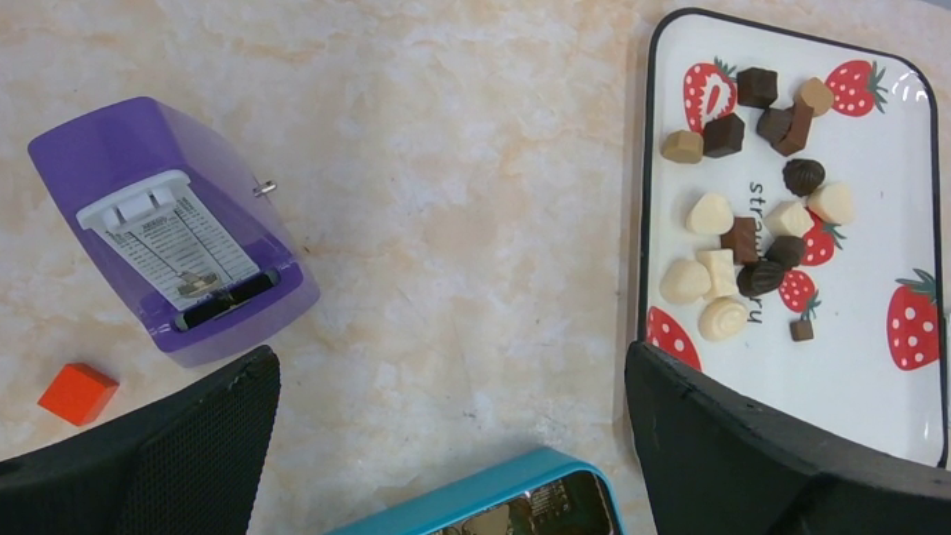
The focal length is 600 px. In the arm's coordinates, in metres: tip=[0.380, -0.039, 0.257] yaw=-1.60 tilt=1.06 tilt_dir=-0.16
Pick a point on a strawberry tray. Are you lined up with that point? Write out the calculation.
Strawberry tray: at (853, 381)
Where the gripper would land if lowered straight down: (366, 376)
Offset right in the image ≈ 0.373 m
Offset up in the image ≈ -0.002 m
Image right, in the arm's axes = (cos(yaw), sin(yaw)) = (cos(-1.60), sin(-1.60)) = (-0.029, -1.000)
Image up, in the arm's axes = (-sin(yaw), cos(yaw)) = (1.000, -0.029)
Move = offset right × image right + offset up × image up = 0.373 × (-0.029, -1.000) + (-0.002) × (1.000, -0.029) = (-0.013, -0.373) m
New position = tip + move = (0.380, -0.039) + (-0.013, -0.373) = (0.367, -0.412) m
Length of the move = √((-0.013)² + (-0.373)²) = 0.373 m
Lined up (within 0.02 m)? 0.373 ≥ 0.02, so no
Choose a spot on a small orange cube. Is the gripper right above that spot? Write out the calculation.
Small orange cube: at (79, 392)
Where the gripper would land if lowered straight down: (366, 376)
Offset right in the image ≈ -0.155 m
Offset up in the image ≈ -0.011 m
Image right, in the arm's axes = (cos(yaw), sin(yaw)) = (cos(-1.60), sin(-1.60)) = (-0.029, -1.000)
Image up, in the arm's axes = (-sin(yaw), cos(yaw)) = (1.000, -0.029)
Move = offset right × image right + offset up × image up = -0.155 × (-0.029, -1.000) + (-0.011) × (1.000, -0.029) = (-0.007, 0.155) m
New position = tip + move = (0.380, -0.039) + (-0.007, 0.155) = (0.373, 0.116) m
Length of the move = √((-0.007)² + 0.155²) = 0.155 m
Lined up (within 0.02 m)? 0.155 ≥ 0.02, so no
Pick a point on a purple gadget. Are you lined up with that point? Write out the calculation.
Purple gadget: at (168, 211)
Where the gripper would land if lowered straight down: (366, 376)
Offset right in the image ≈ -0.081 m
Offset up in the image ≈ 0.049 m
Image right, in the arm's axes = (cos(yaw), sin(yaw)) = (cos(-1.60), sin(-1.60)) = (-0.029, -1.000)
Image up, in the arm's axes = (-sin(yaw), cos(yaw)) = (1.000, -0.029)
Move = offset right × image right + offset up × image up = -0.081 × (-0.029, -1.000) + 0.049 × (1.000, -0.029) = (0.051, 0.080) m
New position = tip + move = (0.380, -0.039) + (0.051, 0.080) = (0.431, 0.041) m
Length of the move = √(0.051² + 0.080²) = 0.095 m
Lined up (within 0.02 m)? 0.095 ≥ 0.02, so no
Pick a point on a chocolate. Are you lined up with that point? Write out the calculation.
Chocolate: at (801, 170)
Where the gripper would land if lowered straight down: (366, 376)
Offset right in the image ≈ 0.324 m
Offset up in the image ≈ 0.157 m
Image right, in the arm's axes = (cos(yaw), sin(yaw)) = (cos(-1.60), sin(-1.60)) = (-0.029, -1.000)
Image up, in the arm's axes = (-sin(yaw), cos(yaw)) = (1.000, -0.029)
Move = offset right × image right + offset up × image up = 0.324 × (-0.029, -1.000) + 0.157 × (1.000, -0.029) = (0.148, -0.329) m
New position = tip + move = (0.380, -0.039) + (0.148, -0.329) = (0.528, -0.368) m
Length of the move = √(0.148² + (-0.329)²) = 0.361 m
Lined up (within 0.02 m)? 0.361 ≥ 0.02, so no
